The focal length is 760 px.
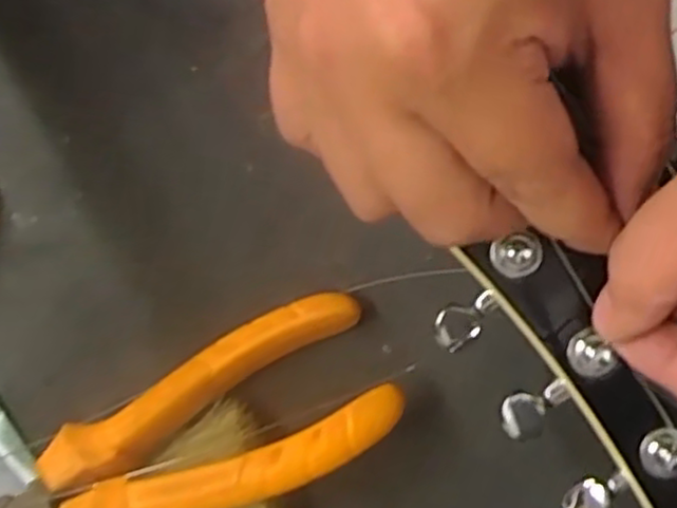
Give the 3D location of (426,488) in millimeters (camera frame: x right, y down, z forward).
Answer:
(33, 86, 280)

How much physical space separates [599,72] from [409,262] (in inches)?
5.71

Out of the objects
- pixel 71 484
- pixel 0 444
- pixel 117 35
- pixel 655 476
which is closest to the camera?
pixel 655 476

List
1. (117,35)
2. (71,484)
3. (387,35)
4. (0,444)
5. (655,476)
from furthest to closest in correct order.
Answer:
1. (117,35)
2. (0,444)
3. (71,484)
4. (655,476)
5. (387,35)

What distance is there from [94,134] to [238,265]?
0.285 feet

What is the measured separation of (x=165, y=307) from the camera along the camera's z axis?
318 millimetres

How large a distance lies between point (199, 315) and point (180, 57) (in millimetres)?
113

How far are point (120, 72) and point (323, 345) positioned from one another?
0.148 meters

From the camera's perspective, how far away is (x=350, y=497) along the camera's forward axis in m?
0.287

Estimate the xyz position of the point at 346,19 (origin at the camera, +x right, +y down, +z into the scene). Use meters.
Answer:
(0.002, -0.045, 0.149)

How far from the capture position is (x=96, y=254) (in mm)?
330

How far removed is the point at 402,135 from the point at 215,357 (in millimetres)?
153

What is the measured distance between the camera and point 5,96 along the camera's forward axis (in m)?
0.358

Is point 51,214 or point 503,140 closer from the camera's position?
point 503,140

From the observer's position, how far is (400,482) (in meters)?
0.284

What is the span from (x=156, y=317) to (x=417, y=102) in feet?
0.644

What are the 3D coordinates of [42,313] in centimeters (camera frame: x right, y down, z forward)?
(-11.2, 2.3, 32.9)

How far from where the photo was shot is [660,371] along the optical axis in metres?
0.173

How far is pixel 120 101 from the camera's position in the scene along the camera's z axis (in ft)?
1.130

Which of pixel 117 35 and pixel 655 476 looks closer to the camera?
pixel 655 476

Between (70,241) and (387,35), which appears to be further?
(70,241)

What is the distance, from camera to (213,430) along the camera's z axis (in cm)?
28.9

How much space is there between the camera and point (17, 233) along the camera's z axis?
0.344 meters
